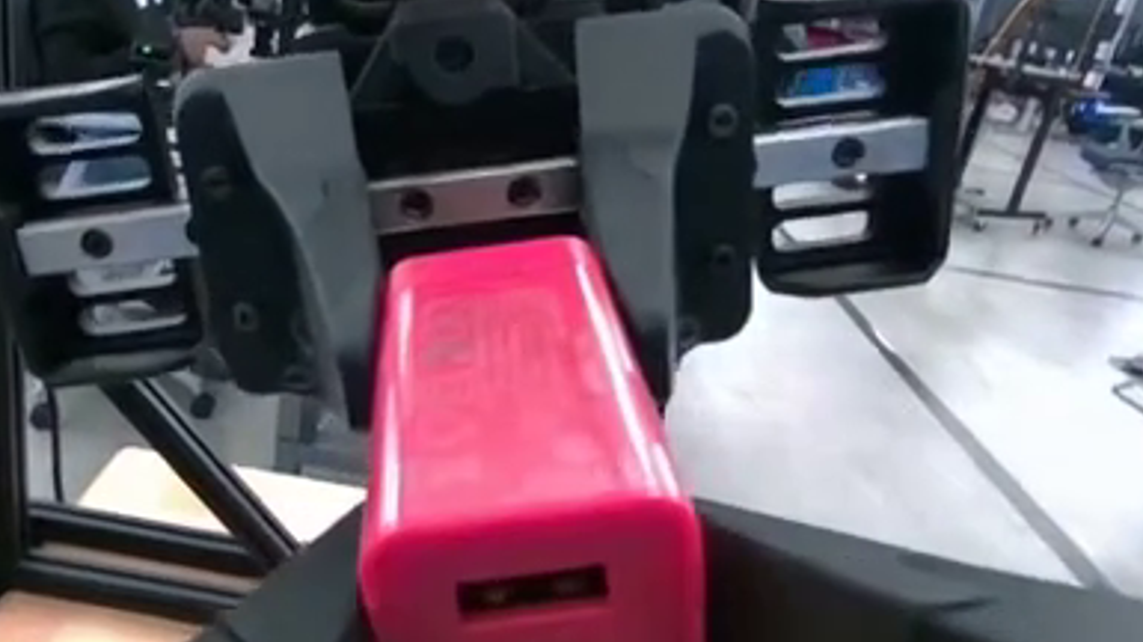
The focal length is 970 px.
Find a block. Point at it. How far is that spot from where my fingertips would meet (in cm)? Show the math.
Where the fingertips would meet: at (541, 544), depth ≈ 10.9 cm
Block: at (523, 548), depth ≈ 7.5 cm
Forward = object depth − fingertip depth = 7.5 − 10.9 = -3.4 cm
Right of the fingertips ≈ -0.5 cm
Down from the fingertips ≈ -0.5 cm
Straight-line distance = √(forward² + right² + down²) = √((-3.4)² + (-0.5)² + (-0.5)²) = 3.5 cm
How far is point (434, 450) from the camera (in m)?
0.083
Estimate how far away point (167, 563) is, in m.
0.648
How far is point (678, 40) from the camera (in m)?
0.157
